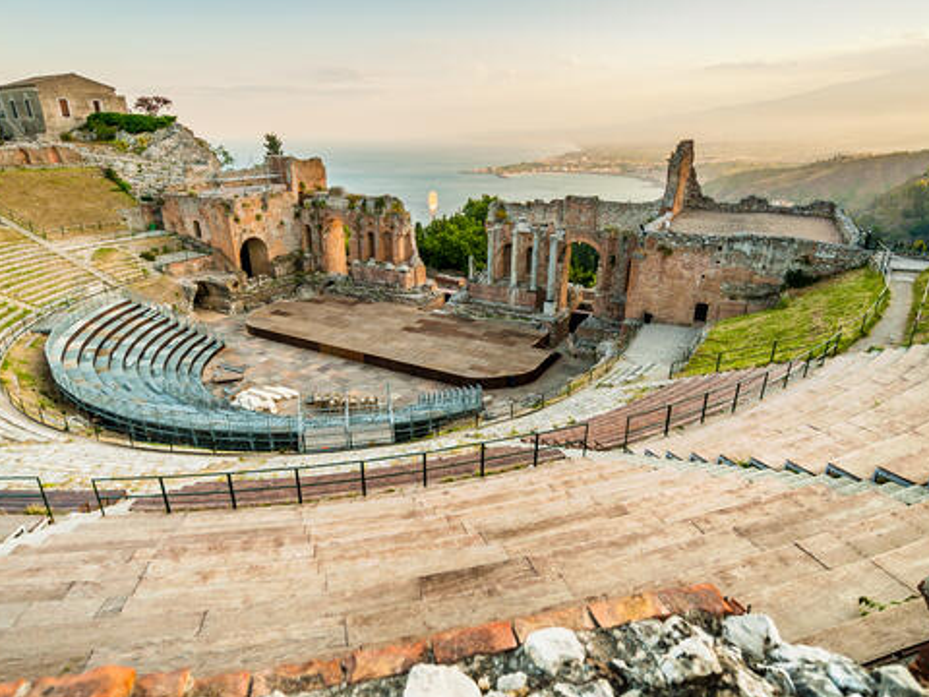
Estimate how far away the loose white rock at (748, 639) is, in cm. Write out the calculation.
Edges: (723, 638), (781, 638)
True size ~ 33.8 cm
Apparent size = 781 - 723 = 58 px
Focal length ~ 520 px
Distance = focal length * true size / apparent size = 520 * 33.8 / 58 = 303.0 cm
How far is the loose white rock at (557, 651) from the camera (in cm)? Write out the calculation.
Edges: (521, 649), (585, 649)
True size ~ 36.7 cm
Apparent size = 585 - 521 = 64 px
Distance = focal length * true size / apparent size = 520 * 36.7 / 64 = 298.2 cm
